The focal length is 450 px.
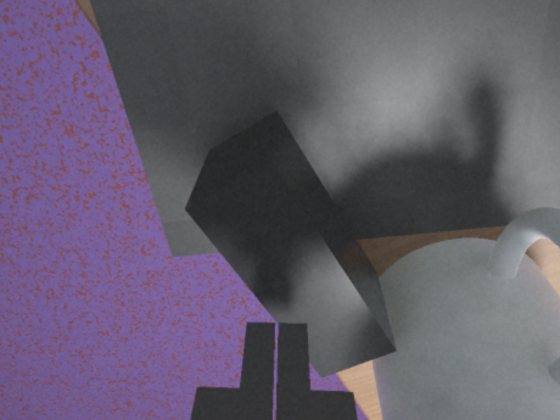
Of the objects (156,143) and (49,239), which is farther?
(49,239)

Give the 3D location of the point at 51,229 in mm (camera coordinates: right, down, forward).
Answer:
(-519, 45, 1011)

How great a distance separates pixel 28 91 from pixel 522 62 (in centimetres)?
91.5

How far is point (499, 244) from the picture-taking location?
6.31 inches

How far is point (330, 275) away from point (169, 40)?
9.3 cm

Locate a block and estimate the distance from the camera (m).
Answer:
(292, 245), 0.136 m

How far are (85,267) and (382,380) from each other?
103.2 cm

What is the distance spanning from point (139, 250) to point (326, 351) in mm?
940

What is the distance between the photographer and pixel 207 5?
5.64 inches

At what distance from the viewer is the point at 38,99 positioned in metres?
0.858

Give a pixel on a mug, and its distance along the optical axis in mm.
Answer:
(486,343), 139 mm

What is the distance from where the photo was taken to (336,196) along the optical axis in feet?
0.580

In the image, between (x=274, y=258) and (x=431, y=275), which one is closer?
(x=274, y=258)

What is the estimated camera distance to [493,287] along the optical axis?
158 mm

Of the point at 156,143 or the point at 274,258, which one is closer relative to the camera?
the point at 274,258

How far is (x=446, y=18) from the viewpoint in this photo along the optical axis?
0.470 ft

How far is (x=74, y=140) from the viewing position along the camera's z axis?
899 mm

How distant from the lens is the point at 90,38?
799 millimetres

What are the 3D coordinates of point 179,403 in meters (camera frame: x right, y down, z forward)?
(-0.298, 0.575, 1.315)
